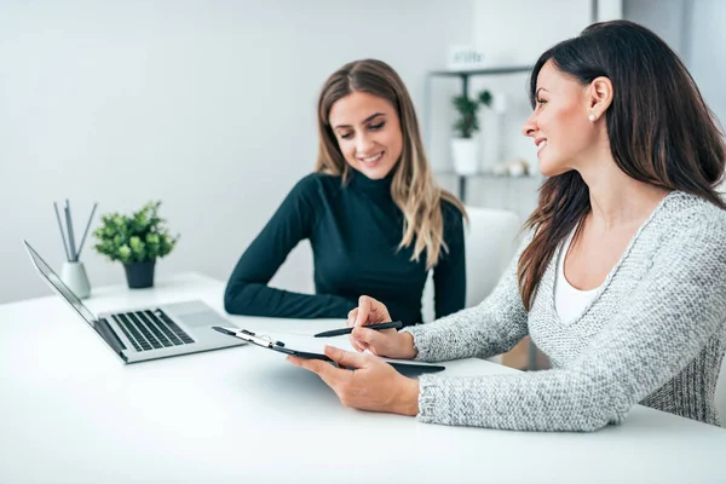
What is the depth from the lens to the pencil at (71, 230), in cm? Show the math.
Opposite edges: (67, 199), (75, 261)
Physical size across the view: about 17.1 cm
Apparent size = sqrt((75 - 67)^2 + (261 - 199)^2) = 63 px
Focal length: about 690 px
Depth = focal length * physical size / apparent size = 690 * 17.1 / 63 = 187.3 cm
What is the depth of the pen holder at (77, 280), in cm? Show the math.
Opposite edges: (68, 261), (81, 299)
Physical size across the view: about 10.7 cm
Apparent size = sqrt((81 - 68)^2 + (299 - 261)^2) = 40 px
Depth = focal length * physical size / apparent size = 690 * 10.7 / 40 = 184.6 cm
